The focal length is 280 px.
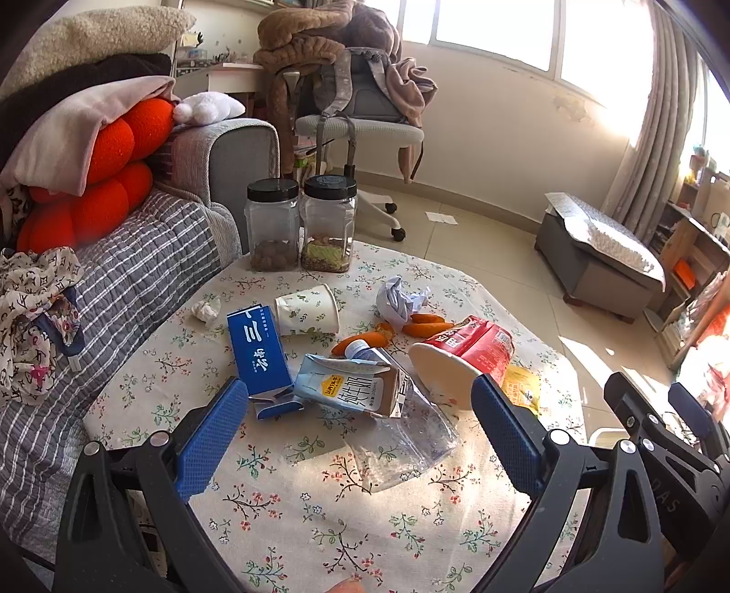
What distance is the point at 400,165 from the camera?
1267 millimetres

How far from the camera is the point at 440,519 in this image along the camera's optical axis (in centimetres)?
21.4

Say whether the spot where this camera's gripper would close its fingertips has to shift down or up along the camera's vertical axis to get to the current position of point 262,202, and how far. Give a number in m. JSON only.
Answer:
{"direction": "up", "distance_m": 0.200}

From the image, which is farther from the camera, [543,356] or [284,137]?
[284,137]

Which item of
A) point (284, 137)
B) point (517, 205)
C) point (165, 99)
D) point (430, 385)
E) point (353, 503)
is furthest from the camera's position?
point (517, 205)

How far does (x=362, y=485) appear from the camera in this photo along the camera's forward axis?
242 millimetres

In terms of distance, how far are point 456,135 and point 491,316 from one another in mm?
1468

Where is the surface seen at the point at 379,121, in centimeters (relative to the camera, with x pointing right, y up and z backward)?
(7.3, 67.3, -89.0)

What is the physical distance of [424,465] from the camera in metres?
0.263

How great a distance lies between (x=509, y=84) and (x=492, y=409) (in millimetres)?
1872

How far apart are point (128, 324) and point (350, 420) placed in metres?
0.348

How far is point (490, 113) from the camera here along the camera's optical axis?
1.275 m

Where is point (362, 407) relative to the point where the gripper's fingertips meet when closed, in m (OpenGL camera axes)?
(0.003, -0.067, -0.130)

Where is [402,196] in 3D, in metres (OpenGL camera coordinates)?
(0.273, 0.671, -1.693)

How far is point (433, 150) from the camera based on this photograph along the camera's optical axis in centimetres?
156.1

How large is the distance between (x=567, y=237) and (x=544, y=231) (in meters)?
0.274

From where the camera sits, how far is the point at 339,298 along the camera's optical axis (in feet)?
1.508

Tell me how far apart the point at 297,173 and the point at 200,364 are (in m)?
1.524

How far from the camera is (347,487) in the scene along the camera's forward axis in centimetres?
23.9

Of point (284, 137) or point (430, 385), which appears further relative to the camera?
point (284, 137)

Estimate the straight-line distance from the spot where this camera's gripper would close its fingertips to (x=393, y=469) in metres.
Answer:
0.194

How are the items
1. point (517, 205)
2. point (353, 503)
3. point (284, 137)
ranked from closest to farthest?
point (353, 503) < point (284, 137) < point (517, 205)

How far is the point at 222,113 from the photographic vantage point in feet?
1.367

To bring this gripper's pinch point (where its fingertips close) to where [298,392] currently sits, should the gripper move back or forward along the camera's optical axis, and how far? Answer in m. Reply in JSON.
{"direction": "forward", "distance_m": 0.162}

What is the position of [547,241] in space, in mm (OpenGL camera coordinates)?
(992, 319, -1223)

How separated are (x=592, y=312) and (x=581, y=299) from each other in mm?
116

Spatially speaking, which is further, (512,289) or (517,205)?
(517,205)
